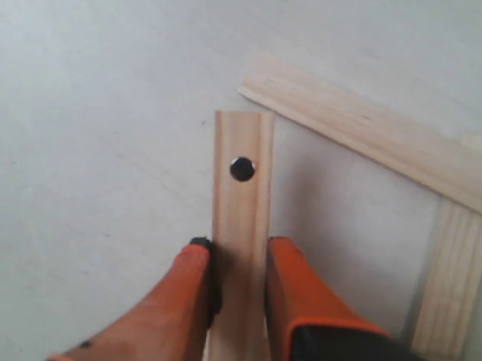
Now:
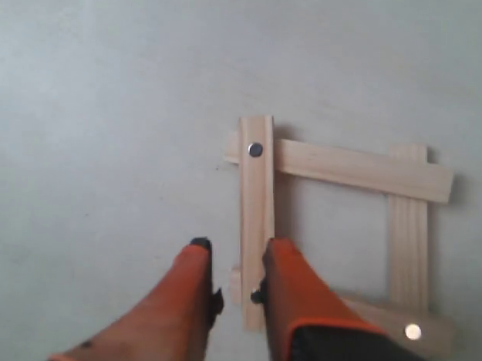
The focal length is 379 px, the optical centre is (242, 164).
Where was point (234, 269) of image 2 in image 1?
hidden
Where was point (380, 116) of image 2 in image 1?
[454, 87]
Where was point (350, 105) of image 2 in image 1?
[414, 63]
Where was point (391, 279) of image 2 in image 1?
[420, 313]
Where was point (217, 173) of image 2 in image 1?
[205, 133]
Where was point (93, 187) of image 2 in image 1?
[23, 122]
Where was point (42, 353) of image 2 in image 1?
out of view
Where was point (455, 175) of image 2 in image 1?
out of view
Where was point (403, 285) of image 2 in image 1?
[436, 325]
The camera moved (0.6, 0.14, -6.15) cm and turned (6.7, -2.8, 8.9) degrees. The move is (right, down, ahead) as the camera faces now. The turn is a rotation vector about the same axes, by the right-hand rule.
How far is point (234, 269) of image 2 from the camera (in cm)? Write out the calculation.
Match in image 1: hidden, so can't triangulate
Depth by eye ≈ 20.2 cm
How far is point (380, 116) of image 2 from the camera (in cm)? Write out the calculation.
Match in image 1: (454, 87)
Lens distortion: small
With the camera's turn undone = (454, 87) rotated by (-6.7, 2.8, -8.9) degrees = (463, 97)
Disparity in x = 463 - 380 = 83 px
Pixels from centre = 463 - 242 = 221 px
Depth = (focal length * move right - pixels from centre * move ahead) / disparity = (379 * 0.6 - 221 * (-6.15)) / 83 = (227.4 - (-1359.15)) / 83 = 1586.55 / 83 = 19.1 cm
